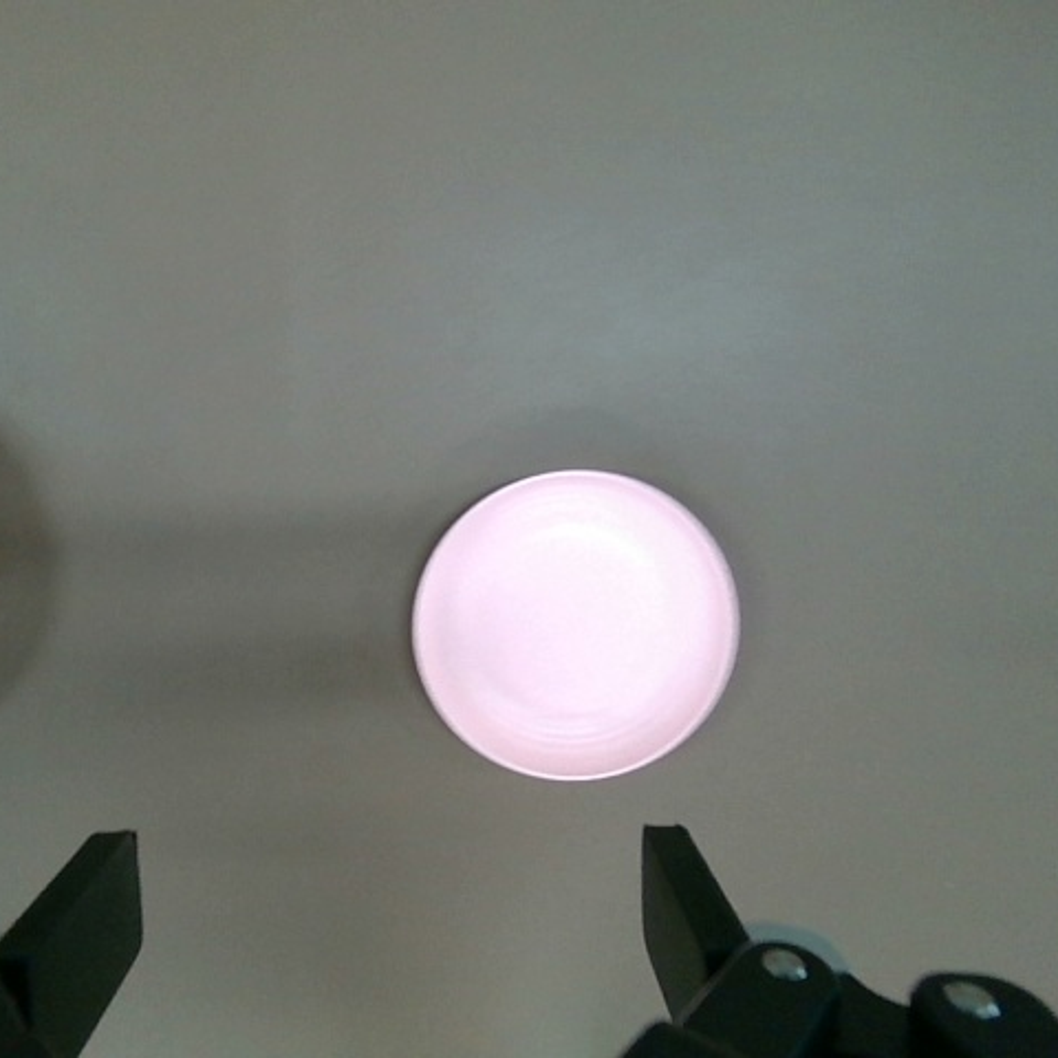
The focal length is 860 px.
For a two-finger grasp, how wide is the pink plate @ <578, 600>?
0.200 meters, roughly.
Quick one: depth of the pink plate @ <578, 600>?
The pink plate @ <578, 600> sits about 0.542 meters away.
